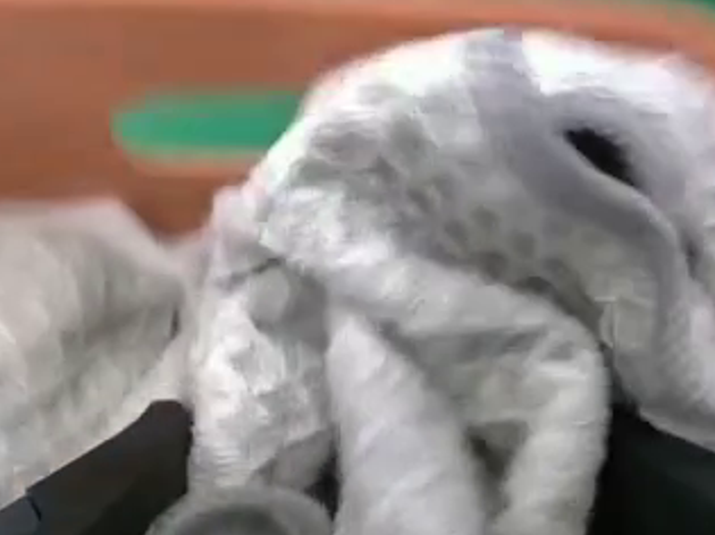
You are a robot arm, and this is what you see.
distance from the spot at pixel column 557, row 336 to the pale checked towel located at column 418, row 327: 1.6 cm.
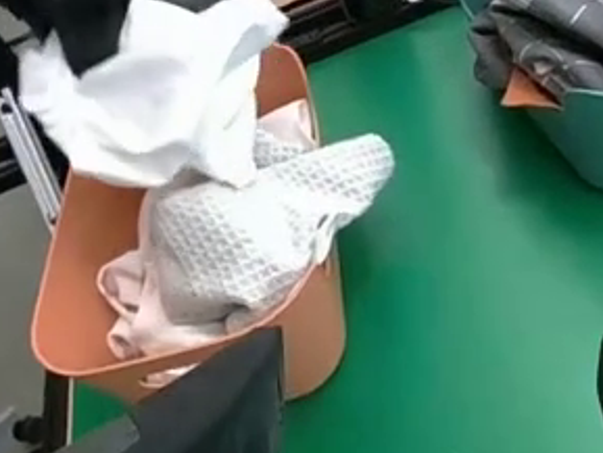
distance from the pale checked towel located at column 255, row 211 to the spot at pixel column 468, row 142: 24.1 cm.
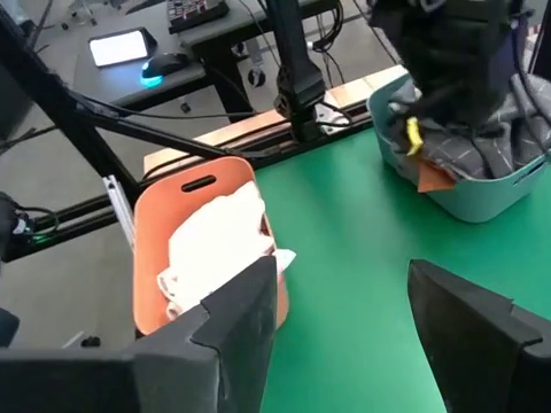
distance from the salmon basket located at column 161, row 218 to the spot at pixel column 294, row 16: 37.9 cm.
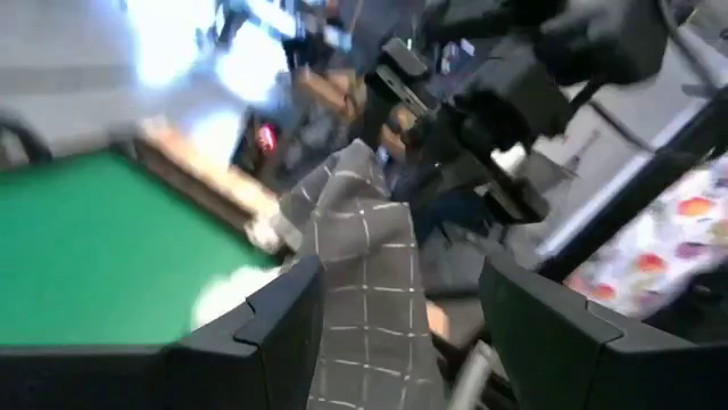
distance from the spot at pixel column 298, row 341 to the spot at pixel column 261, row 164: 250.7 cm.
